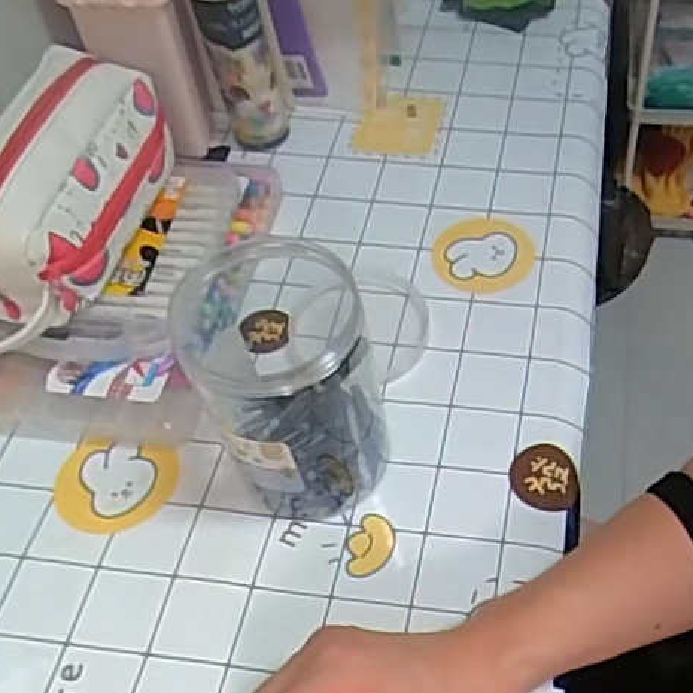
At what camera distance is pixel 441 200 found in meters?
0.722

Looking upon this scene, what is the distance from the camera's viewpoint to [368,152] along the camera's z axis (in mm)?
765

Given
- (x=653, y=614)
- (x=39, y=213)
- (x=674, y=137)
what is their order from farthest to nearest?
(x=674, y=137) → (x=39, y=213) → (x=653, y=614)

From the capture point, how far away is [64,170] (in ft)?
1.926

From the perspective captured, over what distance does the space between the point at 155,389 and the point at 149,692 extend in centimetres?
19.9

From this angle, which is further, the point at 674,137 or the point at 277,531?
the point at 674,137

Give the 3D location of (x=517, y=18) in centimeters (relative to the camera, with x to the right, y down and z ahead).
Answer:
(18.1, -33.4, 87.8)

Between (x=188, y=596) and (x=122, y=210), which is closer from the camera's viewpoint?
(x=188, y=596)

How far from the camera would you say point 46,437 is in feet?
1.997

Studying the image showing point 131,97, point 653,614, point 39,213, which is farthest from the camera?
point 131,97

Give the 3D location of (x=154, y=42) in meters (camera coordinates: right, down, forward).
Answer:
(-0.140, -0.228, 0.702)

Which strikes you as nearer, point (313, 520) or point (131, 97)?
point (313, 520)

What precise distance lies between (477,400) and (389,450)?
7.3 centimetres

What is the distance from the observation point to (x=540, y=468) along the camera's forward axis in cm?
53.6

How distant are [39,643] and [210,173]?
371mm

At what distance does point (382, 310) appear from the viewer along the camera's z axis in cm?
64.5

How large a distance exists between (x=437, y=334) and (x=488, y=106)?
0.285 m

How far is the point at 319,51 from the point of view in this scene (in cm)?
77.8

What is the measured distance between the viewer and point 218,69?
73.6 cm

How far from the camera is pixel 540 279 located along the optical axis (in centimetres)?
64.6

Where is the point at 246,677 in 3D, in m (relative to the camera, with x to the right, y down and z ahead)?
(-0.056, 0.191, 0.477)

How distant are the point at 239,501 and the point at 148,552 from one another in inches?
2.47

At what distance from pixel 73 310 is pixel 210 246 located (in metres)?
0.109
